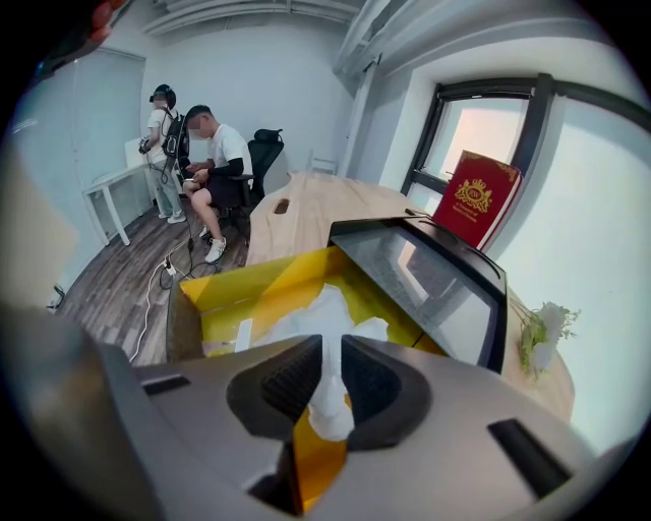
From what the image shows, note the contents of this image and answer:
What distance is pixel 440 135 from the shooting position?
2.985 feet

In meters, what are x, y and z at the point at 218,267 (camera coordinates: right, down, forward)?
(-0.908, 0.069, 1.083)

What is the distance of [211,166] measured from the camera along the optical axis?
3.500ft

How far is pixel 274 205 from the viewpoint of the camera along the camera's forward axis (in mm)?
385

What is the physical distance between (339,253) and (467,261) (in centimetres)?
18.5

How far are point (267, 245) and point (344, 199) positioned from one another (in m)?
0.376

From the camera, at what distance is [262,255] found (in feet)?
0.729

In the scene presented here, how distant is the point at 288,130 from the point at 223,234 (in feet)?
5.227

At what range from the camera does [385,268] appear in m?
0.154

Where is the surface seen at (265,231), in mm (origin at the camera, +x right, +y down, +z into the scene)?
(-122, -52, 276)

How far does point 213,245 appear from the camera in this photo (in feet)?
3.627

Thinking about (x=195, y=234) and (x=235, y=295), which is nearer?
(x=235, y=295)

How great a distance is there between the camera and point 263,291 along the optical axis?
0.527 ft

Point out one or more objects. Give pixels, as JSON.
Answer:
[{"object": "white crumpled paper", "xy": [323, 317]}]

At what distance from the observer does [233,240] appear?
4.518 feet

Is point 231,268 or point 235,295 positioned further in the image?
point 231,268

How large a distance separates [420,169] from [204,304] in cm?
162.4

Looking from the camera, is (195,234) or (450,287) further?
(195,234)
